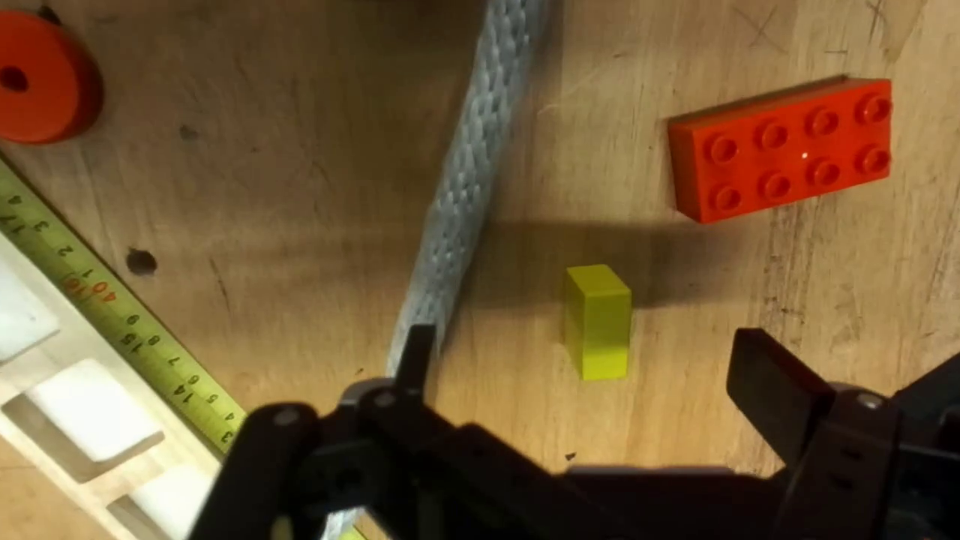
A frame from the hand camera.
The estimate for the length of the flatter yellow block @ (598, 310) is 4.0 centimetres.
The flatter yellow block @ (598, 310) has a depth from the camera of 17.8 centimetres.
